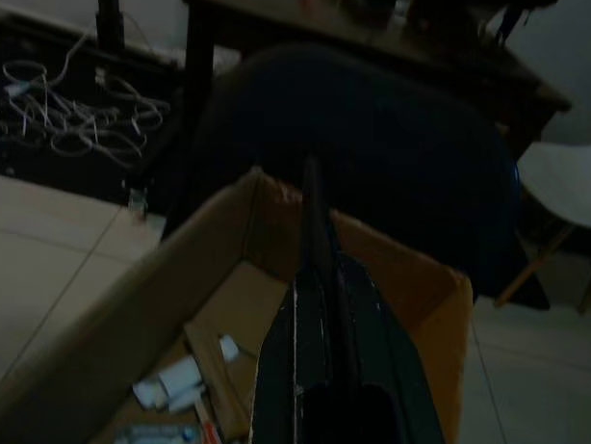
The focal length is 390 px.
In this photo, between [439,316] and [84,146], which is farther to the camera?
[84,146]

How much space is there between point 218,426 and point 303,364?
391 millimetres

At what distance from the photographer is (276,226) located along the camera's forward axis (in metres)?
0.52

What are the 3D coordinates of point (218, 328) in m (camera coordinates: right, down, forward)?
(-0.098, 0.135, 0.498)

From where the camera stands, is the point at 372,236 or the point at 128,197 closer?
the point at 372,236

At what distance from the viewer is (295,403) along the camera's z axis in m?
0.06

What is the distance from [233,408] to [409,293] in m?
0.24

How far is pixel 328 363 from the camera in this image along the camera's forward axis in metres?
0.07

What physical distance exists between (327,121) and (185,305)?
0.28 m

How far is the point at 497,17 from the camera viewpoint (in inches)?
39.24

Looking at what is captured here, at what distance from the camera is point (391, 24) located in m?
0.75

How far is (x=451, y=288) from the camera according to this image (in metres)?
0.46

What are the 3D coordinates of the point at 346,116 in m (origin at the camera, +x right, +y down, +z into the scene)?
(0.060, -0.126, 0.460)

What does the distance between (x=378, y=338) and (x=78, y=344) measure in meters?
0.29

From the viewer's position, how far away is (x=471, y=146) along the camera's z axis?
17.46 inches

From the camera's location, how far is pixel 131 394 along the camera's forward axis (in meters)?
0.42

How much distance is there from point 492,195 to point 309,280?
425 millimetres

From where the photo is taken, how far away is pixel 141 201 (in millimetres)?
1055

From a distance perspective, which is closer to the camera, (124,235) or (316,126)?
(316,126)

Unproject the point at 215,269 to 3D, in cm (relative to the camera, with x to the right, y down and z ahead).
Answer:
(-10.3, 6.0, 50.4)

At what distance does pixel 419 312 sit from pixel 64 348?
0.39 metres
